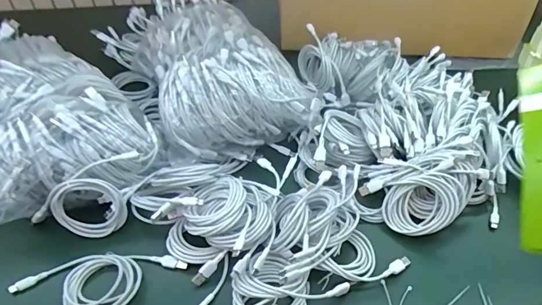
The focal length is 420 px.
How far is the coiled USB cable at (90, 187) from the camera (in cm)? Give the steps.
Edge pixels: (36, 213), (127, 213)
Real span: about 11.9 cm
Span in pixels = 127 - 36 = 91 px
Depth = focal length * real span / span in pixels = 420 * 11.9 / 91 = 54.9 cm
